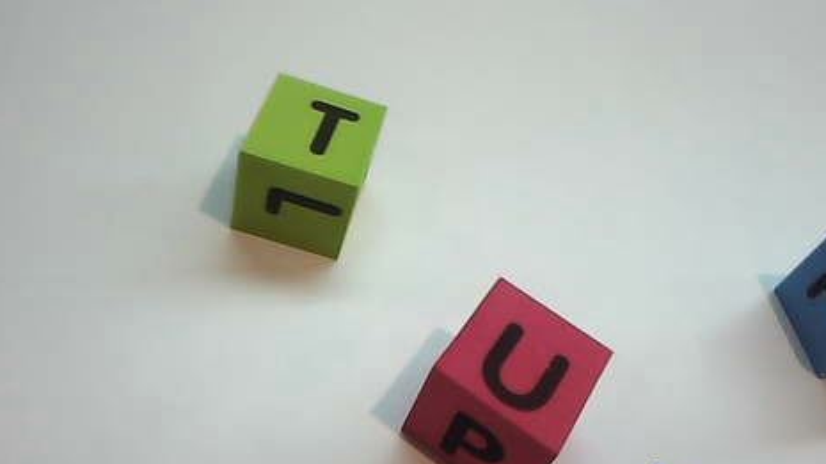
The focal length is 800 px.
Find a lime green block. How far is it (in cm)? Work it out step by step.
Position in the image: (313, 136)
Edge pixels: (279, 240), (327, 87)
Apparent span = √((327 − 279)² + (240 − 87)²) = 160 px
True span ≈ 6.9 cm
Distance from the camera = focal length × true span ÷ apparent span = 800 × 6.9 ÷ 160 = 34.5 cm
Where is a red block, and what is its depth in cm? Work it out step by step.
Position in the image: (501, 397)
Edge pixels: (442, 353), (568, 437)
Apparent span = √((568 − 442)² + (437 − 353)²) = 151 px
True span ≈ 5.0 cm
Distance from the camera = focal length × true span ÷ apparent span = 800 × 5.0 ÷ 151 = 26.5 cm
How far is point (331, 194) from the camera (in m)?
0.324
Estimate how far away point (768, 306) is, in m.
0.403
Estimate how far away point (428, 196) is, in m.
0.394
